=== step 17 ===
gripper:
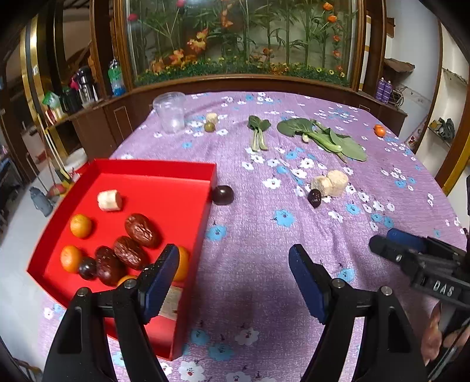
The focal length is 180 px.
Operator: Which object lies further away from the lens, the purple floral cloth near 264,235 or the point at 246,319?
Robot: the purple floral cloth near 264,235
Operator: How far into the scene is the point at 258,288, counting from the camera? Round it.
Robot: roughly 16 centimeters
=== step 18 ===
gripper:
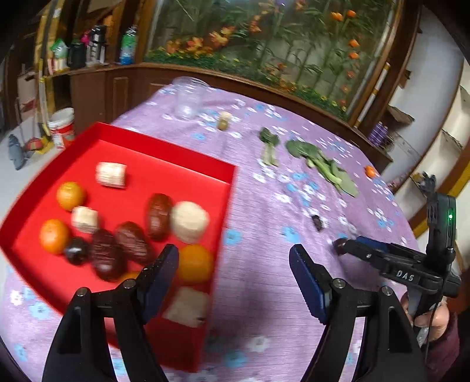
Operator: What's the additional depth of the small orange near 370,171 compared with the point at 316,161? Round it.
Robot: roughly 11 centimeters
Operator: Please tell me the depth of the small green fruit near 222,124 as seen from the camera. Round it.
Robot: roughly 36 centimeters
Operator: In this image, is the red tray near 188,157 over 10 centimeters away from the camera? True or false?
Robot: true
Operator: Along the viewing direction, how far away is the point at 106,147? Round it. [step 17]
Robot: roughly 121 centimeters
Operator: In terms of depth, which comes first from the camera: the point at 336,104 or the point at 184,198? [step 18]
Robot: the point at 184,198
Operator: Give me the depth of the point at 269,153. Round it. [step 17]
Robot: roughly 31 centimeters
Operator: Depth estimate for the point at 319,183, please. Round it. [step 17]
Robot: roughly 23 centimeters
